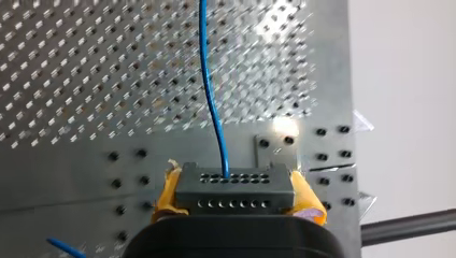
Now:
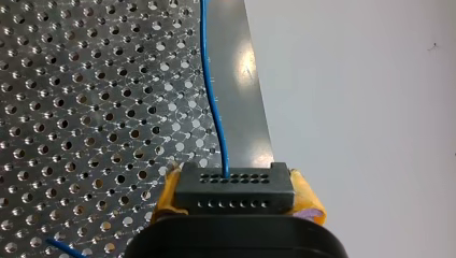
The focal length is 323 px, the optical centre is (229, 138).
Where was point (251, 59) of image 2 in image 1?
out of view
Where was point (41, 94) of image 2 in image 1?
out of view
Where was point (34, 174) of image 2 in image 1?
[156, 28]
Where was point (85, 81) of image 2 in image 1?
out of view
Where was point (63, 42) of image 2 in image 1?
out of view
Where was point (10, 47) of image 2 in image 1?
out of view
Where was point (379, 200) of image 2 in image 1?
[430, 92]
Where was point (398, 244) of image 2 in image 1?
[441, 132]
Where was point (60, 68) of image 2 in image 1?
out of view
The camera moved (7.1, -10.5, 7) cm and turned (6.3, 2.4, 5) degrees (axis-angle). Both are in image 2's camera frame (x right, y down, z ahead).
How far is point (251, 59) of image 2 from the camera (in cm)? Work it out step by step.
Same point in image 1: out of view, so can't triangulate
Depth by eye ≈ 33.4 cm
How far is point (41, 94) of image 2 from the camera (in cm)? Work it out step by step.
Same point in image 1: out of view, so can't triangulate
Depth by eye ≈ 29.4 cm
